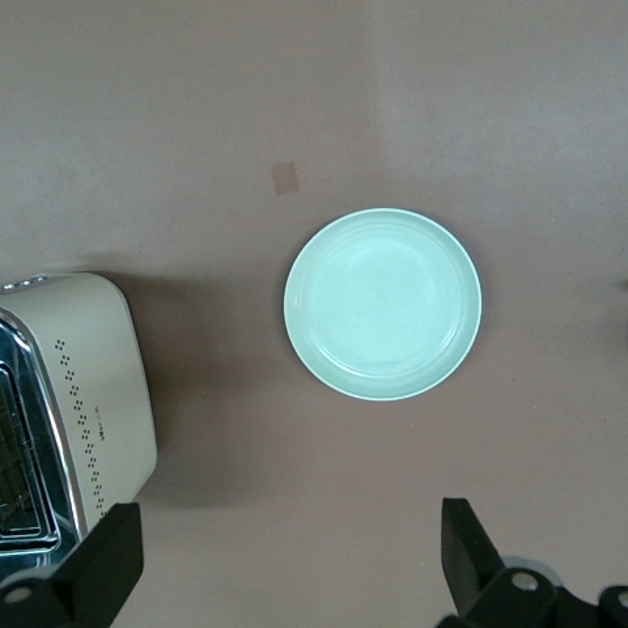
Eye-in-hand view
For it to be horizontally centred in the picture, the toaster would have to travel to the right.
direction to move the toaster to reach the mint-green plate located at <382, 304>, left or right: right
